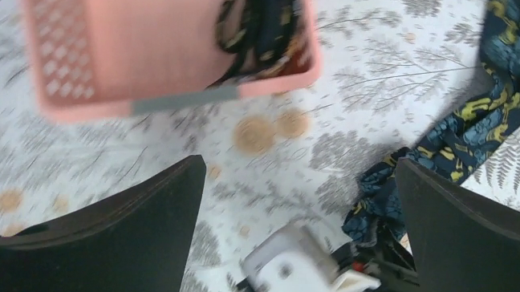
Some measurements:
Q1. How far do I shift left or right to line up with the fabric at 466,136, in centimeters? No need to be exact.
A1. For the fabric at 466,136: 16 cm right.

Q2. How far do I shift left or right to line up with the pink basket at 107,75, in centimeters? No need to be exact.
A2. For the pink basket at 107,75: 19 cm left.

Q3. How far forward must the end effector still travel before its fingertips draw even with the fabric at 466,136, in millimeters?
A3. Around 128 mm forward.

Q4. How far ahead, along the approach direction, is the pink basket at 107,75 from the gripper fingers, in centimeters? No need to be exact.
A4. It's 16 cm.

